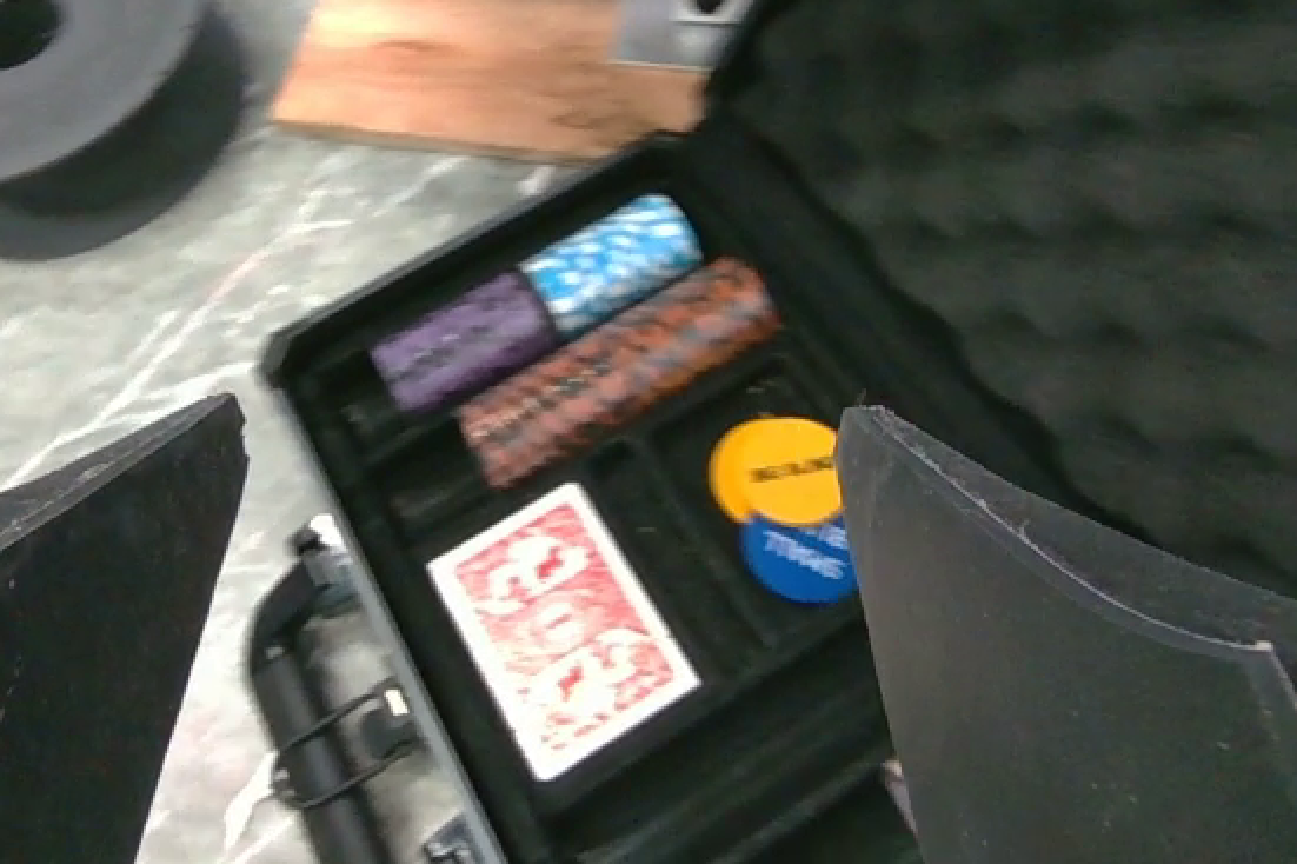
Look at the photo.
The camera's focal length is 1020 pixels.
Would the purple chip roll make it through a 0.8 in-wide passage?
Nope.

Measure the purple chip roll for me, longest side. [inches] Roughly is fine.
3 in.

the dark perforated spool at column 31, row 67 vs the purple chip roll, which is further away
The dark perforated spool.

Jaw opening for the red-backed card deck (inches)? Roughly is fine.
3 in.

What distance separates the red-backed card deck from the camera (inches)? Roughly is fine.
15 in.

